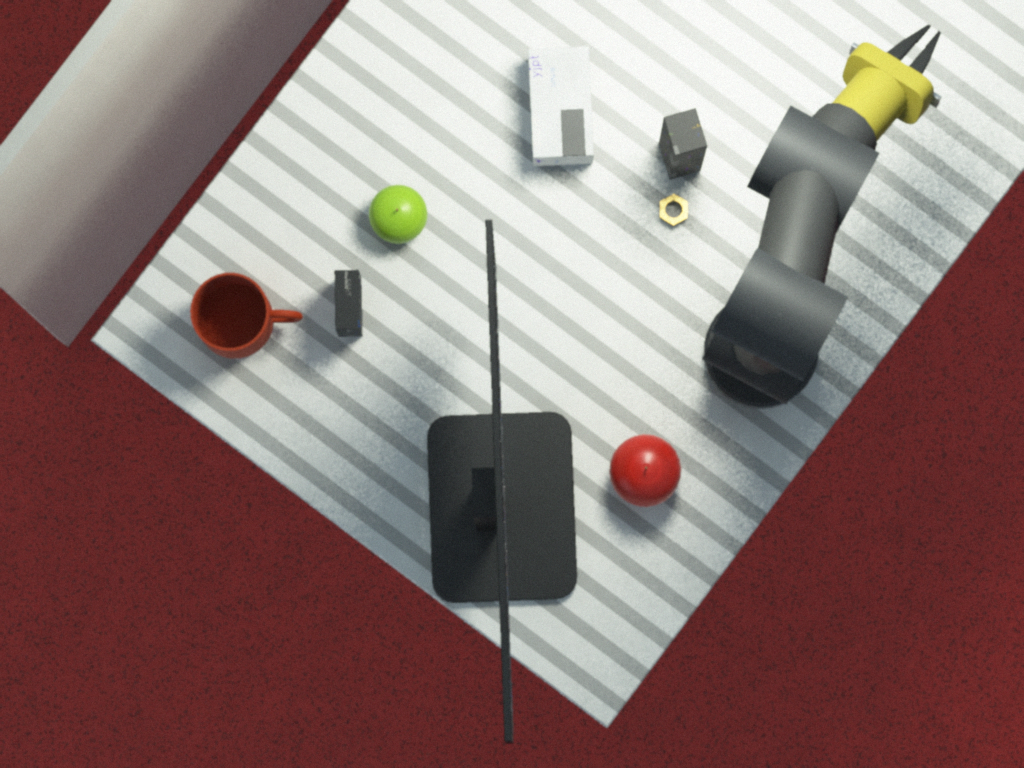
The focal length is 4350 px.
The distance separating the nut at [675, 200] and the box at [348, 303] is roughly 1.3 feet.
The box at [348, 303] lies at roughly 16.5 feet from the camera.
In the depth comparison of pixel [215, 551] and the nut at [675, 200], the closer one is the nut at [675, 200].
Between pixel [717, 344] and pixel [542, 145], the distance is 1.1 feet.
